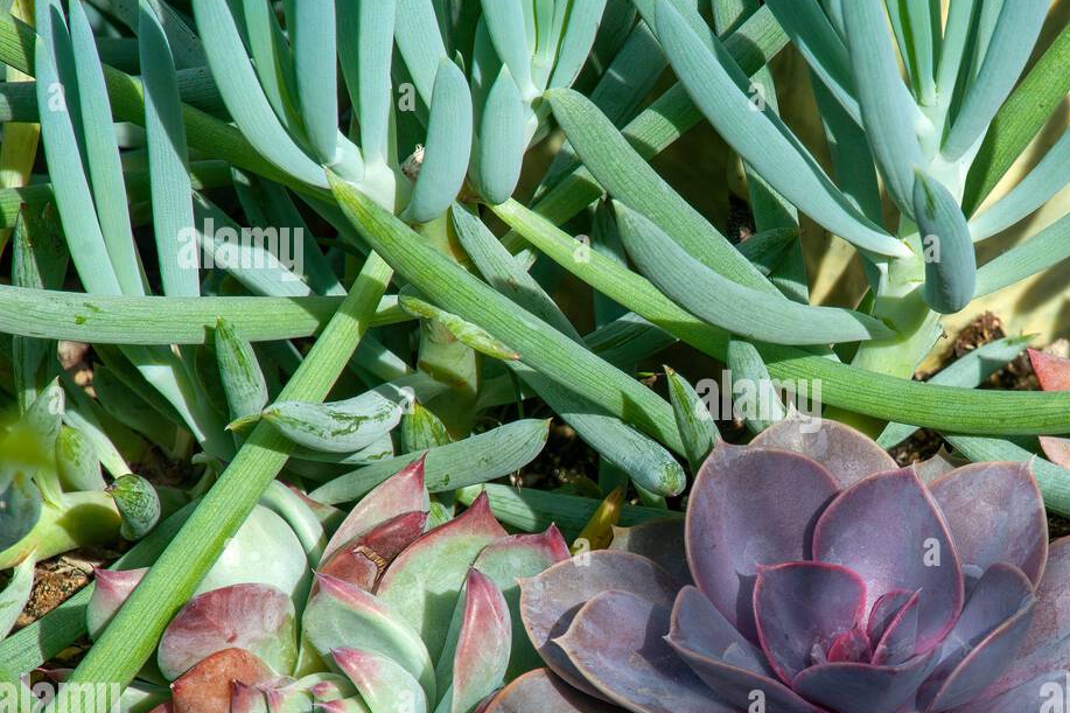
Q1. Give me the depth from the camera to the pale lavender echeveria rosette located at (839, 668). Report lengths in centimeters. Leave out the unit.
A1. 35.5

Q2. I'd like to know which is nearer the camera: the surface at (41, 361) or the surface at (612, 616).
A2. surface at (612, 616)

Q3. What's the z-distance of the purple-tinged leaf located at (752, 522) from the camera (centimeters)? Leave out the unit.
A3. 39.4

